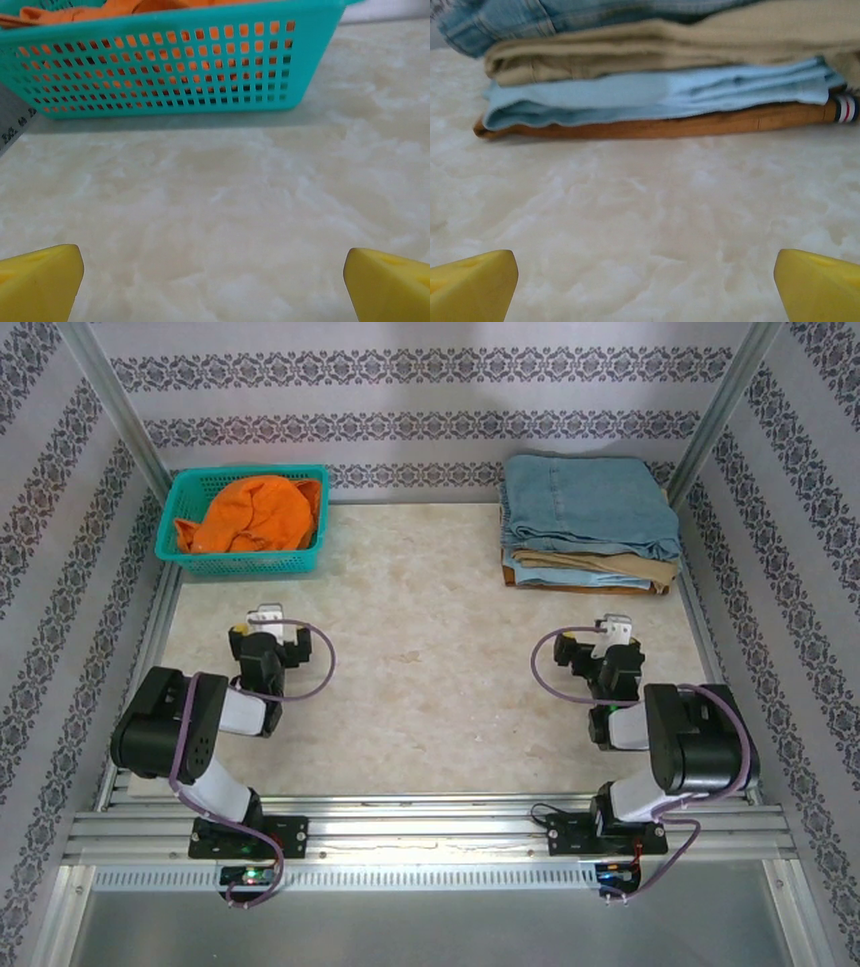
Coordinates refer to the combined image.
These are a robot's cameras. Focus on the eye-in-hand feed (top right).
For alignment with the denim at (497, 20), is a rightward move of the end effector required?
no
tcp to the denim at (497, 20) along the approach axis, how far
Around 16 cm forward.
